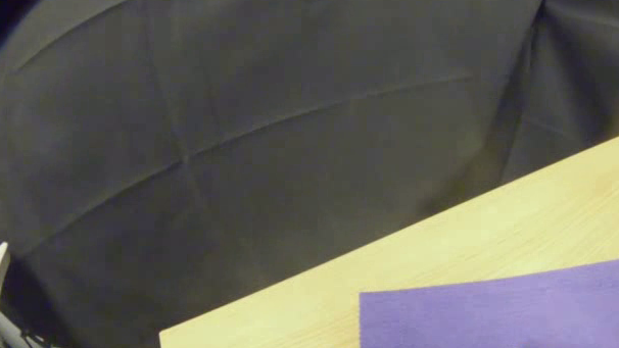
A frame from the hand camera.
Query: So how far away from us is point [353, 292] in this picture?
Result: Around 178 mm.
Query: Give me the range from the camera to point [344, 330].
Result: Around 157 mm.
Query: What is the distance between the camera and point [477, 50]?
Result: Around 679 mm.
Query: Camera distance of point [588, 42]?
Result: Around 539 mm.
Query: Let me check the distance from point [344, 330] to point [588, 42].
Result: Around 894 mm.
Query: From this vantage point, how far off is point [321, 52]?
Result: Around 616 mm.
